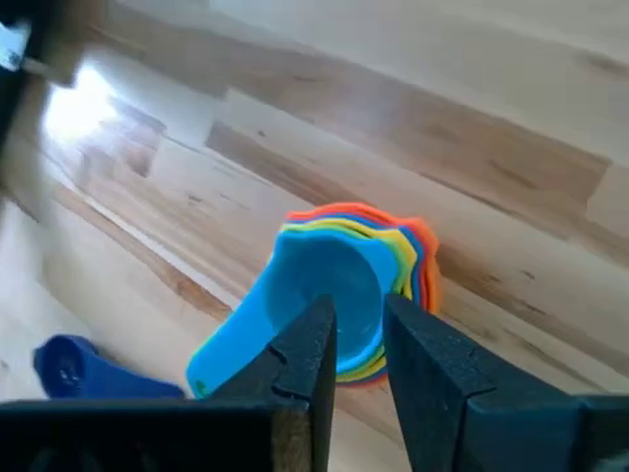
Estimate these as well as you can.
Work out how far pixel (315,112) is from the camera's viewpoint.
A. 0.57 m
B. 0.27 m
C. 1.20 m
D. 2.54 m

B

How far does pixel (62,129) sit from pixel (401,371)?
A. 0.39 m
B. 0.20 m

A

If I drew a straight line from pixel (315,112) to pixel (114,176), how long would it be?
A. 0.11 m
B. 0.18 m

B

